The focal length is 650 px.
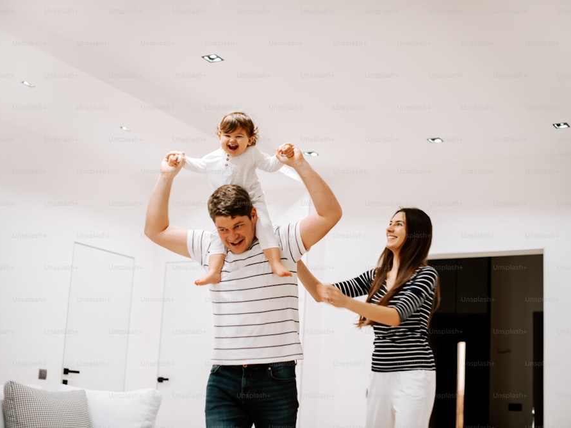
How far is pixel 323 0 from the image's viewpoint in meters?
3.44

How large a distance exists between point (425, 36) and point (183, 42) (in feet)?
4.76

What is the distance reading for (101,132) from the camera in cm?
548

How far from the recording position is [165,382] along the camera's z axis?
690cm

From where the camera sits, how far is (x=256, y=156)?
2.22 meters

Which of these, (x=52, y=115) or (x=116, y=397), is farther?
(x=52, y=115)

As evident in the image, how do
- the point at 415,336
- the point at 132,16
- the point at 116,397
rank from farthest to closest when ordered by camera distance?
the point at 116,397
the point at 132,16
the point at 415,336

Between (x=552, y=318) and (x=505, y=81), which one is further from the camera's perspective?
(x=552, y=318)

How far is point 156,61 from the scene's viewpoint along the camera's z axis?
4.25 meters

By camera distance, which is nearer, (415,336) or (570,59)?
(415,336)

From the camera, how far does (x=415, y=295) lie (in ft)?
7.55

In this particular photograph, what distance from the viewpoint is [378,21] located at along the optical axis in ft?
11.9

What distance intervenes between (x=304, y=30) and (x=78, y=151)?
3077 millimetres

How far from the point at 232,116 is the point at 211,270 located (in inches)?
20.7

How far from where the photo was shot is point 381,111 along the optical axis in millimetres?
4922

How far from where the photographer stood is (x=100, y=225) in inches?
250

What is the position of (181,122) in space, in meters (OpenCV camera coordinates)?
(-0.84, -0.74, 5.21)

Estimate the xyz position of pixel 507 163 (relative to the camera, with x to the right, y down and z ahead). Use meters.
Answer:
(2.02, -0.46, 5.90)

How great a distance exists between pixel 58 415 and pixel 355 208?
11.8 ft

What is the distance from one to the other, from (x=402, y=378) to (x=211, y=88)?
294cm

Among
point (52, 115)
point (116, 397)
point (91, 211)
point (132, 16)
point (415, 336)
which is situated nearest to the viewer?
point (415, 336)

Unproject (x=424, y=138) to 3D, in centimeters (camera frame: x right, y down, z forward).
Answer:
(117, -63, 545)

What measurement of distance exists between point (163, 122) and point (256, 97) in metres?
0.90
